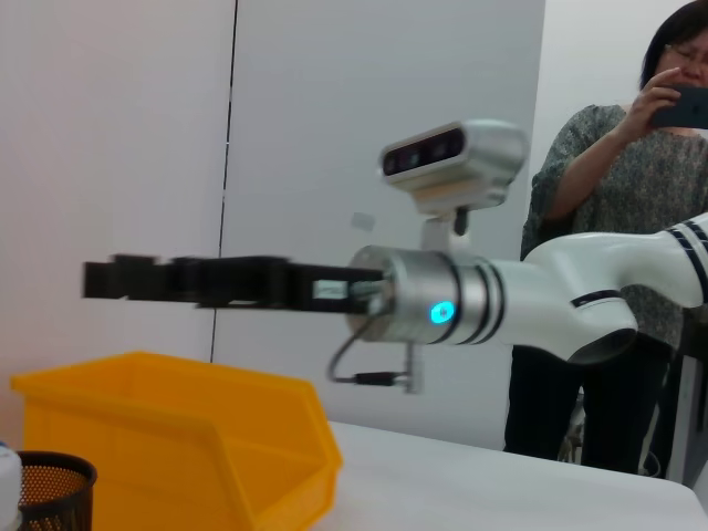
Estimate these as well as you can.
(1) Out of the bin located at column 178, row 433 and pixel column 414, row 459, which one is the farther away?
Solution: pixel column 414, row 459
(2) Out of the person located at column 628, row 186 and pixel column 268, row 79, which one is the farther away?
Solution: the person located at column 628, row 186
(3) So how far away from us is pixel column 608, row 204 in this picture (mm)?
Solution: roughly 1173 millimeters
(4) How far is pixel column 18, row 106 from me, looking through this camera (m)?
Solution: roughly 0.57 meters
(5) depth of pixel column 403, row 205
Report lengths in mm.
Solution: roughly 873 millimeters
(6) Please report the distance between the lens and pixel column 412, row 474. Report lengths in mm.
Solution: roughly 702 millimeters
